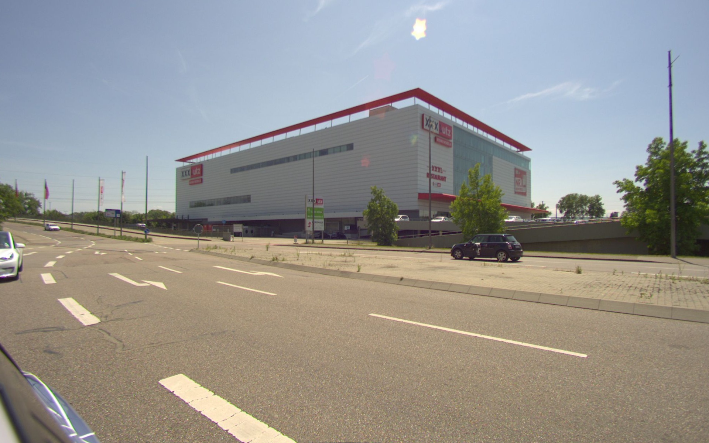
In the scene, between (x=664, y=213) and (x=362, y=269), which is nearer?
(x=362, y=269)

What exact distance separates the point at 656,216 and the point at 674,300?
21.8m

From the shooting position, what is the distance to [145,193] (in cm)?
5038

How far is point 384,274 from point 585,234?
27.0m

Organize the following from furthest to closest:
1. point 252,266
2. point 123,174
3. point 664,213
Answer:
point 123,174, point 664,213, point 252,266

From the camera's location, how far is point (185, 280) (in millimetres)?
10836

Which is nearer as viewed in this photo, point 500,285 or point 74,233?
point 500,285

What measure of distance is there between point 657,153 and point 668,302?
25.2 meters

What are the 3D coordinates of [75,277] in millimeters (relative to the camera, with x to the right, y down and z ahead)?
(-8460, 1721, 11418)

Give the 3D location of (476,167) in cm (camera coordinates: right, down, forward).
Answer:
(1176, -472, 3413)

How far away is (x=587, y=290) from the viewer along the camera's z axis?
735 cm

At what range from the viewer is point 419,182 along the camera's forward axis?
76313mm

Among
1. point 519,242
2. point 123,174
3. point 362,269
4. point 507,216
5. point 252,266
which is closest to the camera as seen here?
point 362,269

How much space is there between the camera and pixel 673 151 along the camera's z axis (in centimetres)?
2084

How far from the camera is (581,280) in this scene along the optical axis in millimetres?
9239

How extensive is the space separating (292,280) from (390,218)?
1236 inches

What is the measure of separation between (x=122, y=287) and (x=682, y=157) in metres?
32.3

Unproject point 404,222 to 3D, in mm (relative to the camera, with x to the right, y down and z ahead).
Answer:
(8347, 315, 55490)

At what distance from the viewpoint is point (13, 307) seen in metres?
7.06

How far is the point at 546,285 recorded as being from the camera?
26.5 ft

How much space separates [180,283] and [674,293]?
11.2 meters

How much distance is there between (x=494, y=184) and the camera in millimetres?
34453

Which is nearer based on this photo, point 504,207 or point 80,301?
point 80,301
